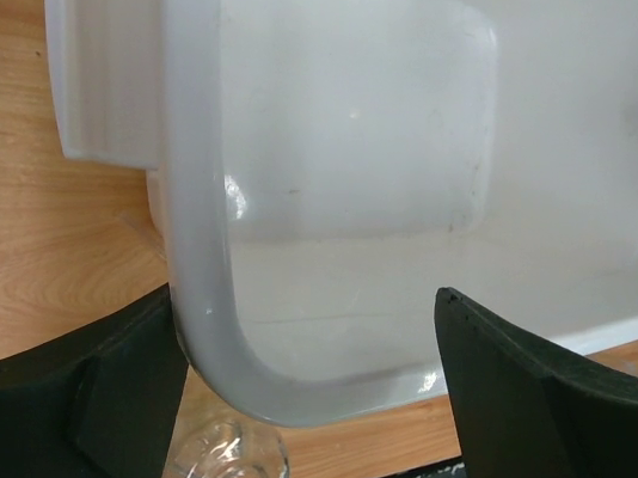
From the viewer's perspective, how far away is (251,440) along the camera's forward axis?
0.311 metres

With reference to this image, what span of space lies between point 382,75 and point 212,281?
0.278 metres

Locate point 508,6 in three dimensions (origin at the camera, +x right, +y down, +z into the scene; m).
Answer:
(0.147, -0.181, 0.357)

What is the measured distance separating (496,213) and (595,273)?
0.366ft

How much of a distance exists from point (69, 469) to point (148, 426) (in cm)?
3.4

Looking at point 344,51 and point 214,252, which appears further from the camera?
point 344,51

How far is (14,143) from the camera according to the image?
0.778 feet

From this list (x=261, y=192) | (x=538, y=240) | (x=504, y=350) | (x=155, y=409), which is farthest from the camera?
(x=538, y=240)

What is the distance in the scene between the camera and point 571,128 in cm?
34.2

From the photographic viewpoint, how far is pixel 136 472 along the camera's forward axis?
102 millimetres

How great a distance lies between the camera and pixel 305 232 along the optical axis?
32.1 cm

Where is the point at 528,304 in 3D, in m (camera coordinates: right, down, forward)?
(0.105, 0.033, 0.234)

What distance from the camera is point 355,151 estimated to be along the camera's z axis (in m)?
0.336

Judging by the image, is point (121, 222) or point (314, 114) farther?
point (314, 114)

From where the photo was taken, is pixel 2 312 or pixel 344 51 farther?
pixel 344 51

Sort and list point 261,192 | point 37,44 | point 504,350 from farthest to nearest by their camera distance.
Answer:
point 261,192 > point 37,44 > point 504,350

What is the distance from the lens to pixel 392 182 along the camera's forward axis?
34.7 centimetres

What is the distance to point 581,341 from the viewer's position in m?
0.192

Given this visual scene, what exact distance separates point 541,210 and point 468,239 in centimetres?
5.9

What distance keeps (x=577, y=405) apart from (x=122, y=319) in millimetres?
90

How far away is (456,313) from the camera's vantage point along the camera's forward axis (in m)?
0.126

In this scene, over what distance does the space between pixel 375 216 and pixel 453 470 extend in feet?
0.898

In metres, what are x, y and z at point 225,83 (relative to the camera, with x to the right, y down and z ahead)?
(-0.058, -0.096, 0.285)
